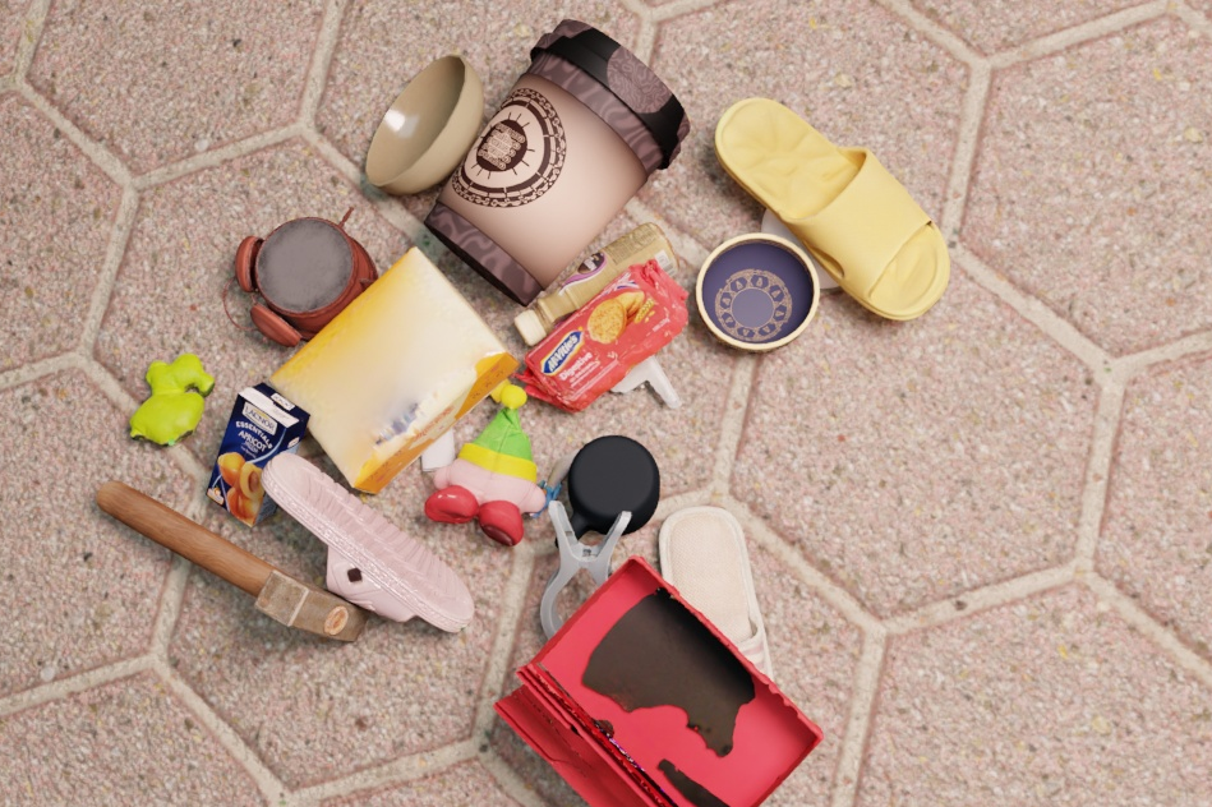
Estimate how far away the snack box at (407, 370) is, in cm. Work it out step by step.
Opposite edges: (314, 439), (469, 302)
True span ≈ 19.8 cm
Apparent span = √((469 - 314)² + (439 - 302)²) = 207 px
Focal length ≈ 1170 px
Depth = focal length · true span / apparent span = 1170 · 19.8 / 207 = 111.9 cm
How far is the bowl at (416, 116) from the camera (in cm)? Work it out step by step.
Opposite edges: (469, 63), (376, 187)
True span ≈ 15.5 cm
Apparent span = √((469 - 376)² + (187 - 63)²) = 155 px
Depth = focal length · true span / apparent span = 1170 · 15.5 / 155 = 117.0 cm
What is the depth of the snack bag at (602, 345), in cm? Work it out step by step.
Opposite edges: (533, 397), (675, 282)
True span ≈ 17.1 cm
Apparent span = √((675 - 533)² + (397 - 282)²) = 183 px
Depth = focal length · true span / apparent span = 1170 · 17.1 / 183 = 109.3 cm
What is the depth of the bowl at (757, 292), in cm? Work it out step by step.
Opposite edges: (694, 292), (820, 292)
True span ≈ 12.0 cm
Apparent span = 820 - 694 = 126 px
Depth = focal length · true span / apparent span = 1170 · 12.0 / 126 = 111.4 cm
